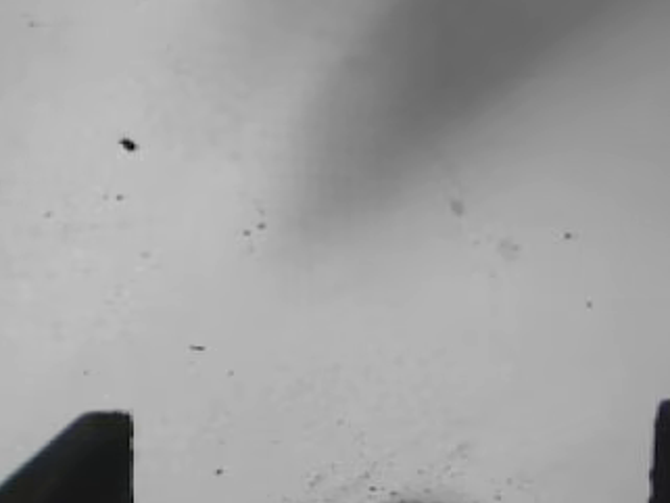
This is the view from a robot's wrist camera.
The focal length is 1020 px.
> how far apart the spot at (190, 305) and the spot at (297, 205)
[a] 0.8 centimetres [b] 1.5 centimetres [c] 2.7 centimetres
[c] 2.7 centimetres
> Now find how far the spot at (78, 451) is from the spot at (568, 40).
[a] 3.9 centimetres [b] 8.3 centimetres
[b] 8.3 centimetres
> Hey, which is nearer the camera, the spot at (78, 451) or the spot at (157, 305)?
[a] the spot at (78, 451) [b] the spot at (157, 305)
[a] the spot at (78, 451)
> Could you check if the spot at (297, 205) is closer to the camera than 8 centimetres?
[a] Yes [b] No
[b] No
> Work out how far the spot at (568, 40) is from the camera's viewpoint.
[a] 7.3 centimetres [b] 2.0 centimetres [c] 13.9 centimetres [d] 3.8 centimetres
[c] 13.9 centimetres
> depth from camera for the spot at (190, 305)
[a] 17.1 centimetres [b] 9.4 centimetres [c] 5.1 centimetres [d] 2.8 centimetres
[a] 17.1 centimetres
